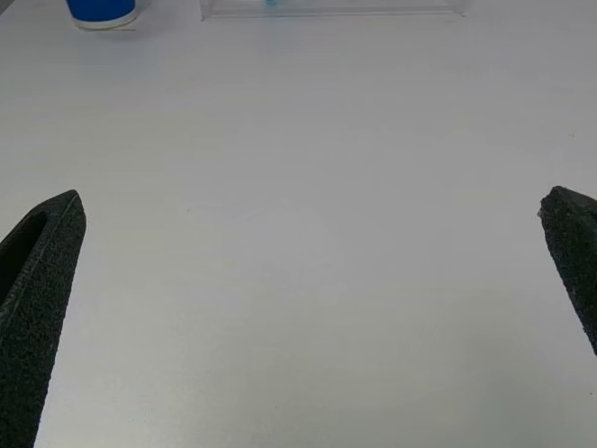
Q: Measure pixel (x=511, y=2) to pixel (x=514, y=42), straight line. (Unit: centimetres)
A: 9.5 cm
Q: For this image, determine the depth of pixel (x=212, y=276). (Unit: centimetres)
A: 28.6 cm
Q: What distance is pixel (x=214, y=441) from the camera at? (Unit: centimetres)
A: 22.1 cm
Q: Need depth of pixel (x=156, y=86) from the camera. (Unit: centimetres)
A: 43.4 cm
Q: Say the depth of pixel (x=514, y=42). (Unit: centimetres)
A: 48.1 cm
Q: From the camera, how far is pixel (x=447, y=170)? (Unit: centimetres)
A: 34.8 cm
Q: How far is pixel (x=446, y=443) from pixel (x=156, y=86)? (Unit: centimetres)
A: 32.7 cm
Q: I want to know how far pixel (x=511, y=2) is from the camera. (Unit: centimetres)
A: 55.1 cm
